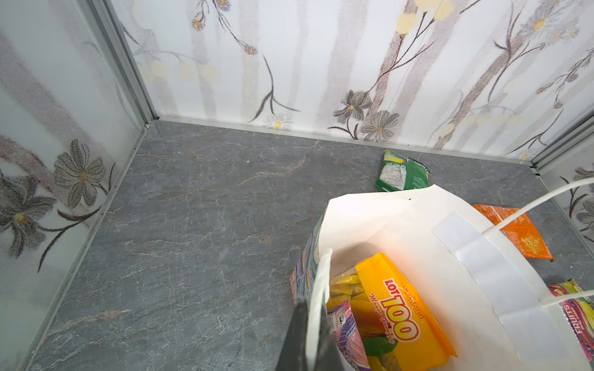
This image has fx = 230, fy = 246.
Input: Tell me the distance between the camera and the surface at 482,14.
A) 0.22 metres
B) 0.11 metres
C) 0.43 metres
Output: C
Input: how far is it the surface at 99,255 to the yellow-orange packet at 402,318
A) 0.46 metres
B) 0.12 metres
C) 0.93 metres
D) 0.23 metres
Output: A
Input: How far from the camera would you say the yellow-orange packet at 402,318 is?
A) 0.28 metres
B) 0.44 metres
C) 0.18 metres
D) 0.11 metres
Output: A
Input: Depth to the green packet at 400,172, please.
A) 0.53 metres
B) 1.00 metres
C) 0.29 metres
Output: A
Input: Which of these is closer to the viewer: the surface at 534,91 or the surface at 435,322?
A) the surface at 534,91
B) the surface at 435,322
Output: B
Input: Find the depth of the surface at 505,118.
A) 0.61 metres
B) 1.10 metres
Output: A
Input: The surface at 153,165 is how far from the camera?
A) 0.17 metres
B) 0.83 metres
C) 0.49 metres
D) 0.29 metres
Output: C
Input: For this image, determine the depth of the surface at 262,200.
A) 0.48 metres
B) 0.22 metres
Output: A
